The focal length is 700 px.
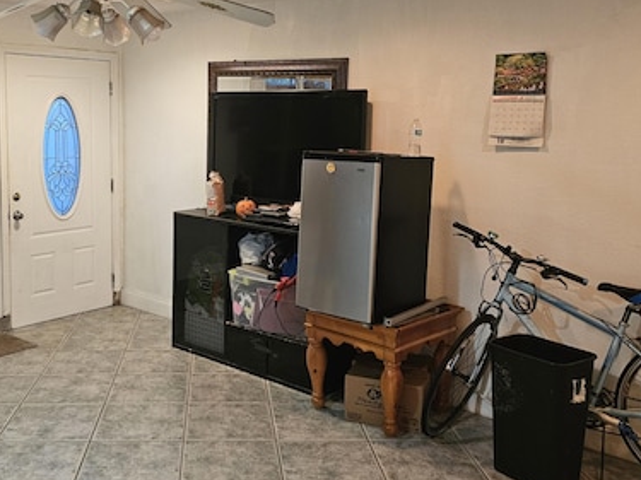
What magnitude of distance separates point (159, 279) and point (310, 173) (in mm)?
2343

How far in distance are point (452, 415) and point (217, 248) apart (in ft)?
5.70

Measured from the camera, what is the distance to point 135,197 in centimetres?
554

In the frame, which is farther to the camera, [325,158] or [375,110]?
[375,110]

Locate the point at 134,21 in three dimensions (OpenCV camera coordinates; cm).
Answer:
(-72, -85, 262)

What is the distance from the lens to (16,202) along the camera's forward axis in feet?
16.2

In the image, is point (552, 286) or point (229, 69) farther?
point (229, 69)

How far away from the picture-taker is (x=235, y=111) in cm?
454

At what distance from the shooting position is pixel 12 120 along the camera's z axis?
190 inches

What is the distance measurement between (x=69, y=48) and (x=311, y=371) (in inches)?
121

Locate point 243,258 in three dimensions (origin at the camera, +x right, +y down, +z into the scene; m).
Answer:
(-0.49, 0.12, 4.44)

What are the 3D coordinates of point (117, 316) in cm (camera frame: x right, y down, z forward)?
(-161, 61, 545)

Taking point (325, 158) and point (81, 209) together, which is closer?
point (325, 158)

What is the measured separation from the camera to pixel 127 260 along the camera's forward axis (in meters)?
5.70

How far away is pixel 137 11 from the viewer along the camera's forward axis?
102 inches

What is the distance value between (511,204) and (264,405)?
67.4 inches

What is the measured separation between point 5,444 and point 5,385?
31.6 inches

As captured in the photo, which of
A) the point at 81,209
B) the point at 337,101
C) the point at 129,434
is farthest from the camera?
the point at 81,209

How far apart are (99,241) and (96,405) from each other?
2048mm

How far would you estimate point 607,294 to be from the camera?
3.54 m

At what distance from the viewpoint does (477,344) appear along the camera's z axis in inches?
158

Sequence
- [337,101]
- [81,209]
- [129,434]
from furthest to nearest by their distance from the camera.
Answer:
[81,209]
[337,101]
[129,434]

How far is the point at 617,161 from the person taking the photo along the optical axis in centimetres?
345
